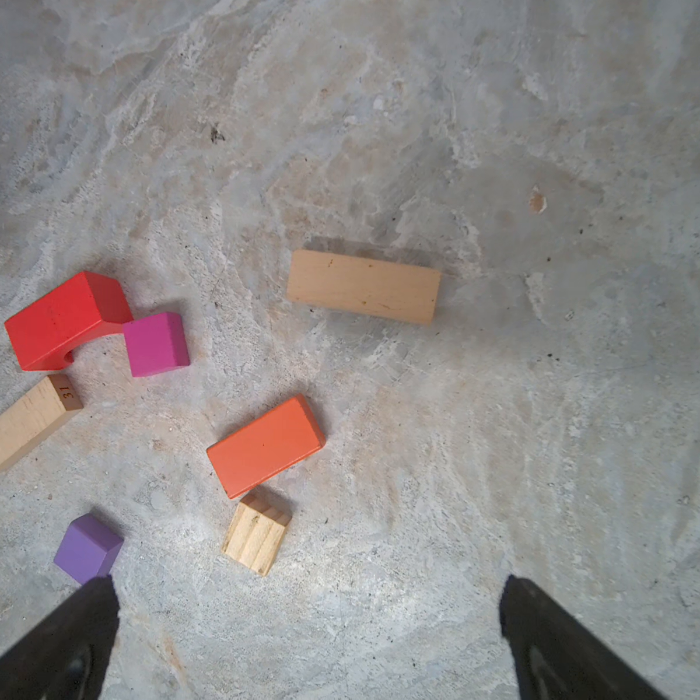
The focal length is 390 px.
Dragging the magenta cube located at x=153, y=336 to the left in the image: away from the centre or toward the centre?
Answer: away from the centre
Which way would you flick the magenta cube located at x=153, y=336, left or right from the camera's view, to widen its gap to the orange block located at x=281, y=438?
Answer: left
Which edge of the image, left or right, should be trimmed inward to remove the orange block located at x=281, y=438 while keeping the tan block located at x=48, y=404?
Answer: right
